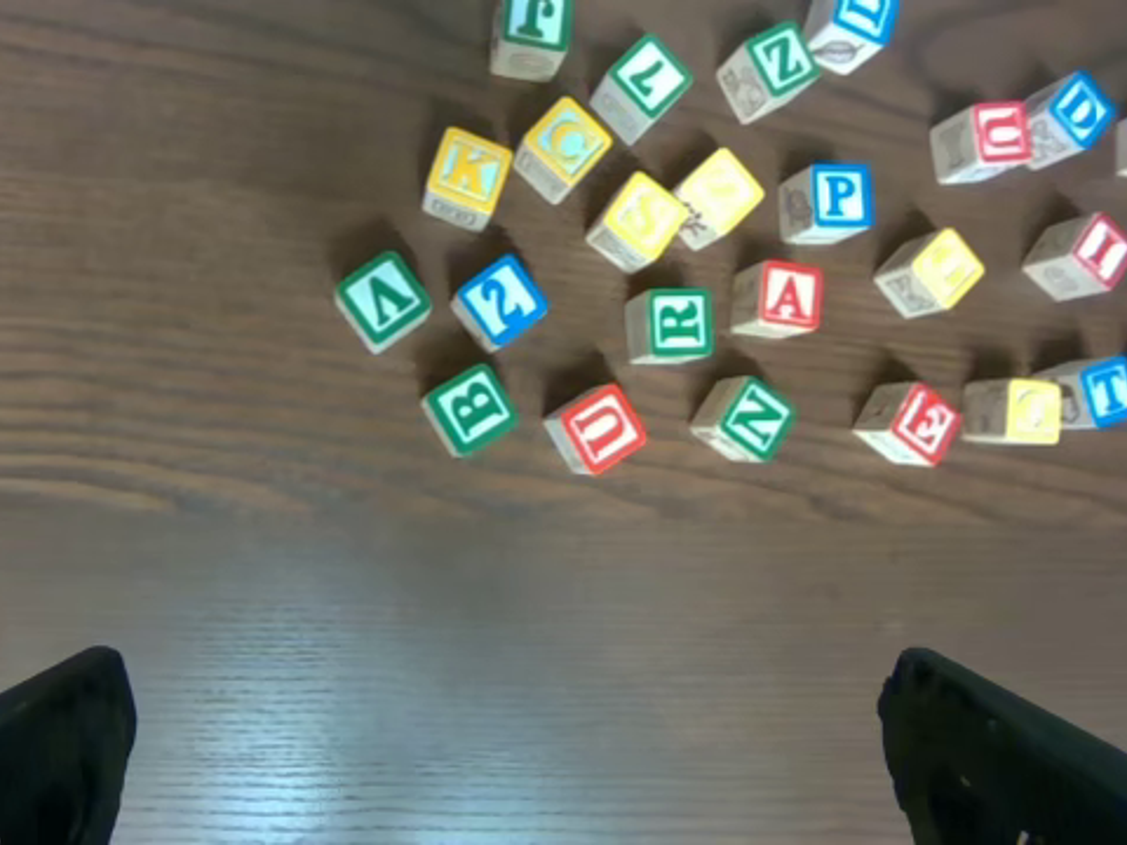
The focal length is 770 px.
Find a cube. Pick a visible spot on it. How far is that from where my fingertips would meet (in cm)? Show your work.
Where the fingertips would meet: pixel (494, 693), depth ≈ 9.5 cm
Cube: pixel (498, 301), depth ≈ 32.4 cm
Forward = object depth − fingertip depth = 32.4 − 9.5 = 22.9 cm
Right of the fingertips ≈ 0.0 cm
Down from the fingertips ≈ -8.5 cm
Straight-line distance = √(forward² + right² + down²) = √(22.9² + 0.0² + (-8.5)²) = 24.4 cm
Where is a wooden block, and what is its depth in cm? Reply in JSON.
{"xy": [768, 71], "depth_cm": 35.0}
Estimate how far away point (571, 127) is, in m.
0.332
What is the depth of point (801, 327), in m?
0.349
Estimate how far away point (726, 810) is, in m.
0.367
